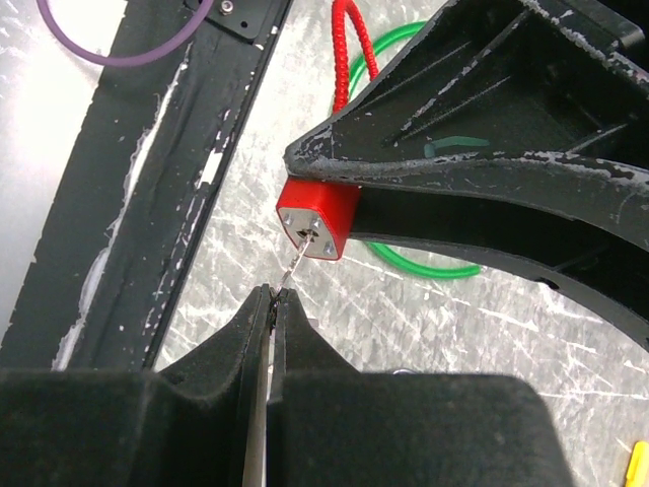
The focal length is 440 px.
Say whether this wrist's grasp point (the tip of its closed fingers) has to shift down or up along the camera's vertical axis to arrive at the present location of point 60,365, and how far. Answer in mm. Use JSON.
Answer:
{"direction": "down", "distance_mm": 87}

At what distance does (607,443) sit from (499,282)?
32.2 centimetres

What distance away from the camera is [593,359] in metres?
0.62

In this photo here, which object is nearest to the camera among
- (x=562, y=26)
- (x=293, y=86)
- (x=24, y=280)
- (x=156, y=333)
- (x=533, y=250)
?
(x=562, y=26)

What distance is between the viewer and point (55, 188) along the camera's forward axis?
0.35m

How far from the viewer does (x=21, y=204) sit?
0.34 metres

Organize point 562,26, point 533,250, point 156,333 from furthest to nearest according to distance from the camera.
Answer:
point 156,333
point 533,250
point 562,26

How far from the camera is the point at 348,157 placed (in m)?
0.14

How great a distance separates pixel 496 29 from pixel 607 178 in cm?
6.4

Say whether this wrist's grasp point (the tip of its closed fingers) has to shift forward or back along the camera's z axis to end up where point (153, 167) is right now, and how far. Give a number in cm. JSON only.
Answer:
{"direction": "forward", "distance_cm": 22.8}

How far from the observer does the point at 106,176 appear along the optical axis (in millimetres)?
359

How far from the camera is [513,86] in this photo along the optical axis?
124 mm

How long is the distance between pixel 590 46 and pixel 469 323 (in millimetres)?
466

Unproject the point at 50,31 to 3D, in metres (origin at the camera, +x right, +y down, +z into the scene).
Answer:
(-0.220, -0.170, 0.334)

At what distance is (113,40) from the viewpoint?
1.151ft

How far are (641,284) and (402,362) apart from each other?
398 mm

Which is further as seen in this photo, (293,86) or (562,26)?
(293,86)

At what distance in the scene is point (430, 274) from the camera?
492mm

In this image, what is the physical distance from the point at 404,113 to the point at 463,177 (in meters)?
0.03

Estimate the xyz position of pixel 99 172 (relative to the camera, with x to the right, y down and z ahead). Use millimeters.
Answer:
(-190, -59, 357)

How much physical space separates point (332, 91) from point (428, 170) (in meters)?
0.34

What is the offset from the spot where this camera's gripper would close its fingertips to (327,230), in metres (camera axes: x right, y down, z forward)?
(0.018, -0.022, 0.002)

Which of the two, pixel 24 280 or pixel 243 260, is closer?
pixel 24 280

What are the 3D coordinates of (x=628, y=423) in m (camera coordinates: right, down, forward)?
(0.433, 0.258, 0.659)

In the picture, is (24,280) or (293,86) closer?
(24,280)

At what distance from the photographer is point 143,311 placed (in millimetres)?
386

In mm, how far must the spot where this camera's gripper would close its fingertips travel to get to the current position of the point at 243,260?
276
